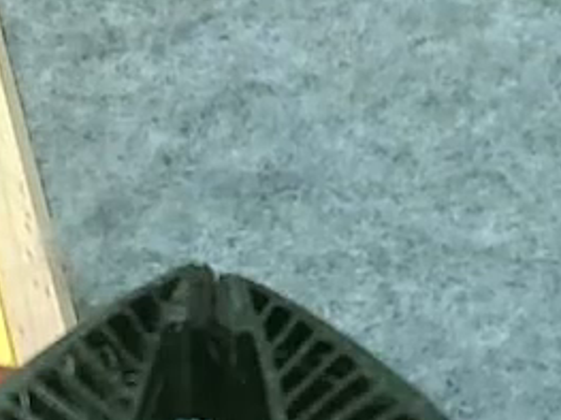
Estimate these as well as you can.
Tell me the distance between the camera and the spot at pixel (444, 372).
6.3 inches.

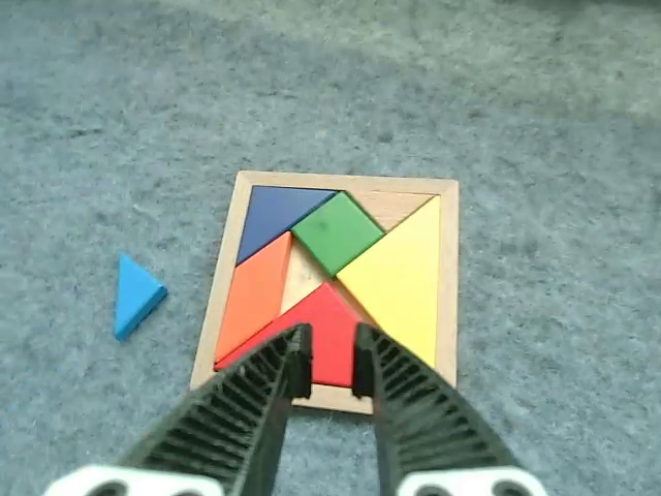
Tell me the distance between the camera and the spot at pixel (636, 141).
9.8 inches.

